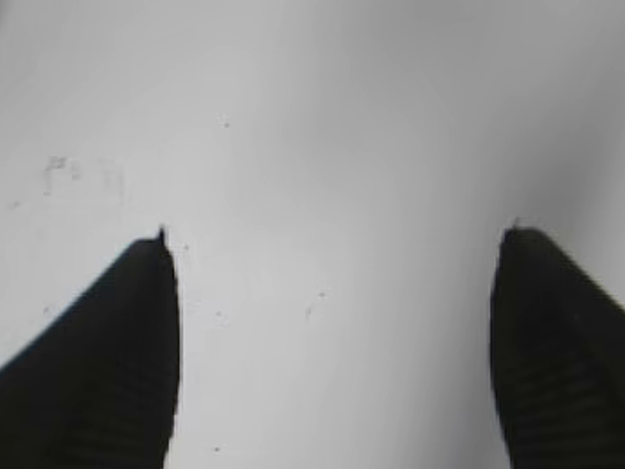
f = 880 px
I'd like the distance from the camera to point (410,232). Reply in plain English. I'd say 34.9cm.
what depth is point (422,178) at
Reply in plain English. 34.5cm or so.
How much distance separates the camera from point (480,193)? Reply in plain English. Approximately 34.5cm.
